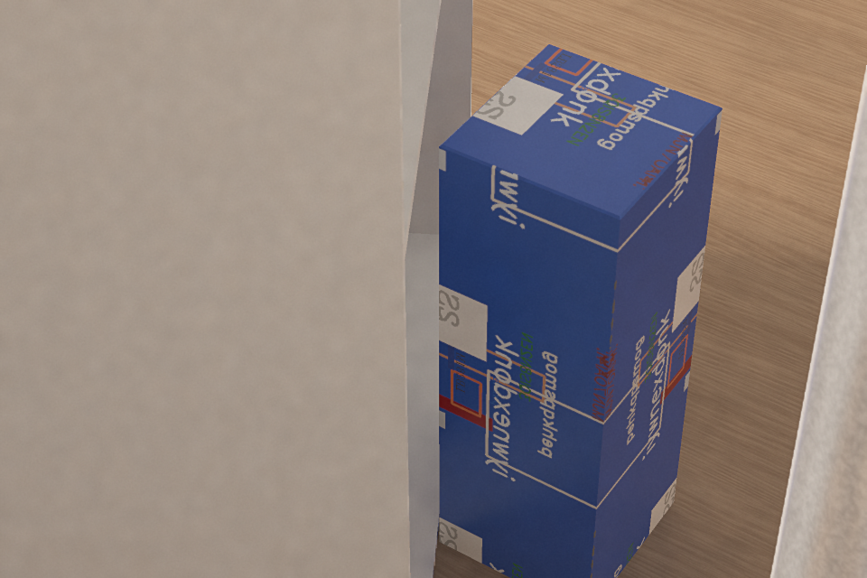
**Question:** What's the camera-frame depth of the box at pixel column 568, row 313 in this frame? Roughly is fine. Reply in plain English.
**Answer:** About 0.66m from the camera.

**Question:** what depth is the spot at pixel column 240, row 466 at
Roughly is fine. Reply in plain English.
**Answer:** It's about 0.59m away.

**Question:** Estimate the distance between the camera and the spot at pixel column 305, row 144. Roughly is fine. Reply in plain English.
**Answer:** Depth: 0.50m.

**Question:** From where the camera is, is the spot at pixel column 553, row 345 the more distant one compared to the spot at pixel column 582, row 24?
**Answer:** no

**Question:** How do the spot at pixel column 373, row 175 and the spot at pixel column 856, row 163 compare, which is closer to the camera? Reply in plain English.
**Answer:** The nearer one is the spot at pixel column 856, row 163.

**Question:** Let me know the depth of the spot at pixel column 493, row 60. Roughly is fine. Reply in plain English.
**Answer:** Roughly 1.05m.

